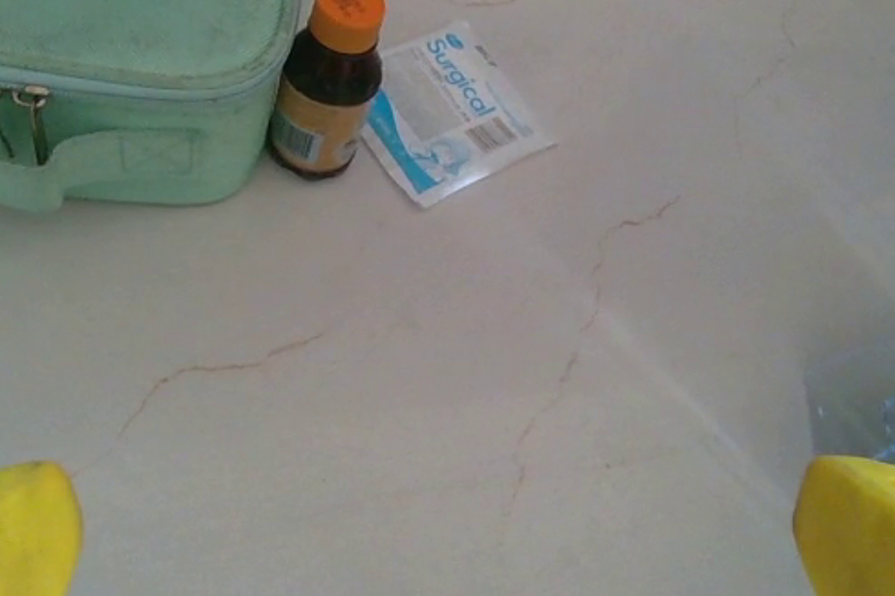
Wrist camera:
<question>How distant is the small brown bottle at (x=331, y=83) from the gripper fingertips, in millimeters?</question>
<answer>The small brown bottle at (x=331, y=83) is 233 millimeters away.</answer>
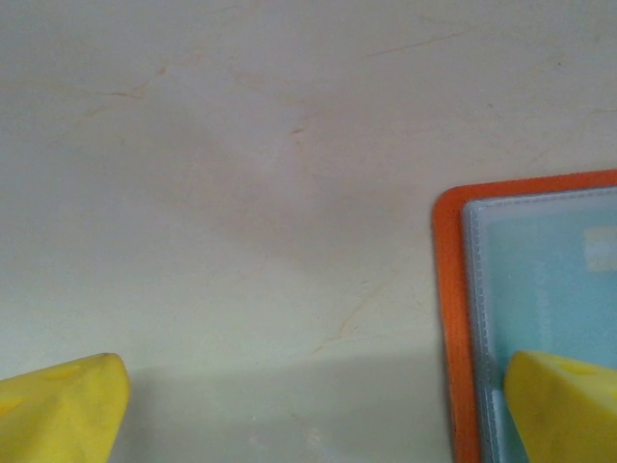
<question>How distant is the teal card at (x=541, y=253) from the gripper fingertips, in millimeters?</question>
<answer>The teal card at (x=541, y=253) is 65 millimeters away.</answer>
